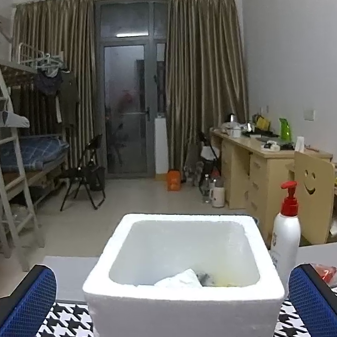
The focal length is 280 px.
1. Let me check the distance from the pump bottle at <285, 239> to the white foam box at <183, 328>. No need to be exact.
9 inches.
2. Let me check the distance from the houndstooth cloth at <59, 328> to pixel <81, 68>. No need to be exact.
146 inches.
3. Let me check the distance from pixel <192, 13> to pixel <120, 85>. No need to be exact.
57 inches.
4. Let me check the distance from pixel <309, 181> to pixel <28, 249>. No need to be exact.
80 inches.
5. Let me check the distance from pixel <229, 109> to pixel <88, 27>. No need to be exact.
89 inches.
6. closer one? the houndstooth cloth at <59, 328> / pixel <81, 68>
The houndstooth cloth at <59, 328>.
